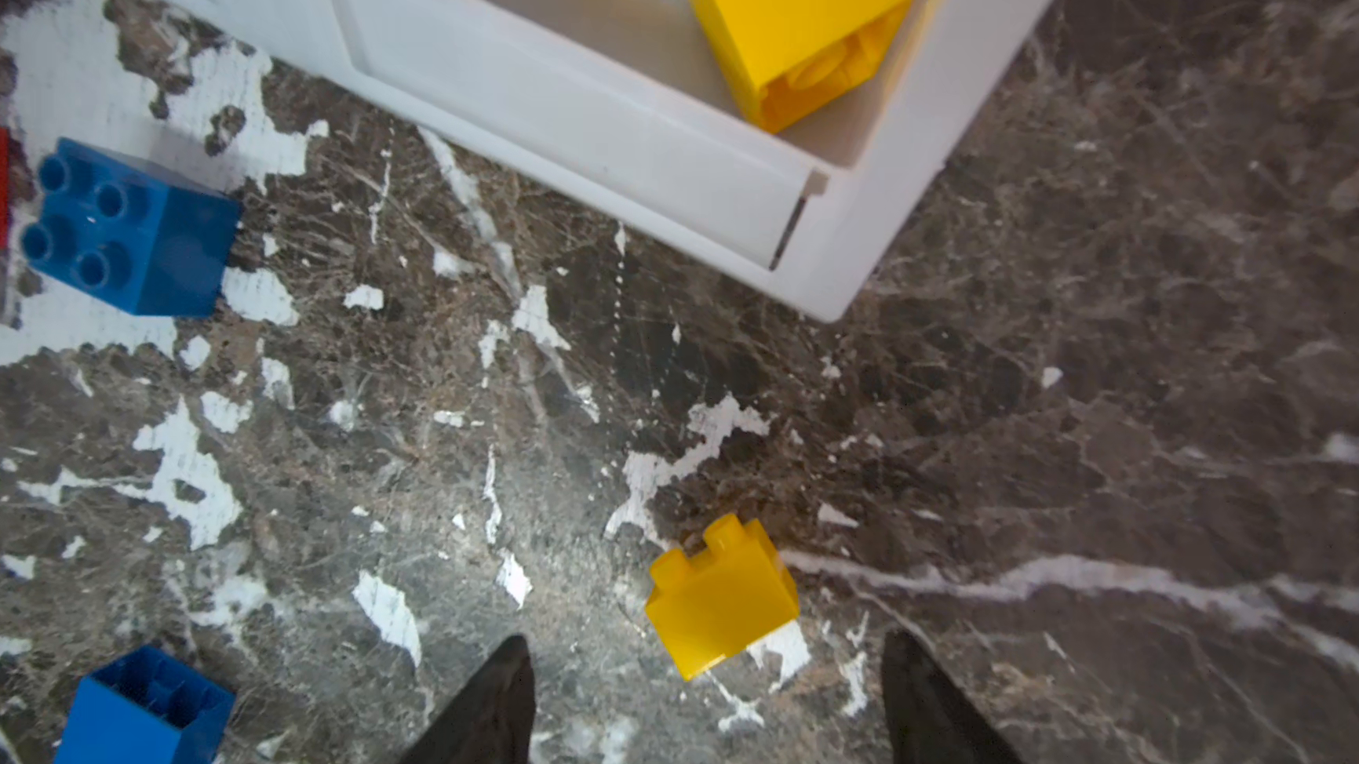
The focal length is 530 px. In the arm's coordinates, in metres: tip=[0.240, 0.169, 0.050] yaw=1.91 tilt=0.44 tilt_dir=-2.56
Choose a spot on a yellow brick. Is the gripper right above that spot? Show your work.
Yellow brick: pixel (721, 599)
Going straight down, the gripper lands at: (712, 592)
Gap right in the picture ~ 0.002 m
Gap up in the picture ~ -0.002 m
Picture right, in the arm's axes = (cos(yaw), sin(yaw)) = (cos(1.91), sin(1.91)) = (-0.333, 0.943)
Picture up, in the arm's axes = (-sin(yaw), cos(yaw)) = (-0.943, -0.333)
Move = gap right * picture right + gap up * picture up = 0.002 * (-0.333, 0.943) + (-0.002) * (-0.943, -0.333) = (0.001, 0.003) m
New position = tip + move = (0.240, 0.169) + (0.001, 0.003) = (0.241, 0.172) m
Distance to move = sqrt(0.001**2 + 0.003**2) = 0.003 m
Lined up (within 0.02 m)? 0.003 < 0.02, so yes
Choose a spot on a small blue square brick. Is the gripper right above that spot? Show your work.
Small blue square brick: pixel (130, 236)
Going straight down, the gripper lands at: (712, 592)
Gap right in the picture ~ -0.140 m
Gap up in the picture ~ 0.078 m
Picture right, in the arm's axes = (cos(yaw), sin(yaw)) = (cos(1.91), sin(1.91)) = (-0.333, 0.943)
Picture up, in the arm's axes = (-sin(yaw), cos(yaw)) = (-0.943, -0.333)
Move = gap right * picture right + gap up * picture up = -0.140 * (-0.333, 0.943) + 0.078 * (-0.943, -0.333) = (-0.027, -0.158) m
New position = tip + move = (0.240, 0.169) + (-0.027, -0.158) = (0.213, 0.011) m
Distance to move = sqrt((-0.027)**2 + (-0.158)**2) = 0.160 m
Lined up (within 0.02 m)? 0.160 >= 0.02, so no
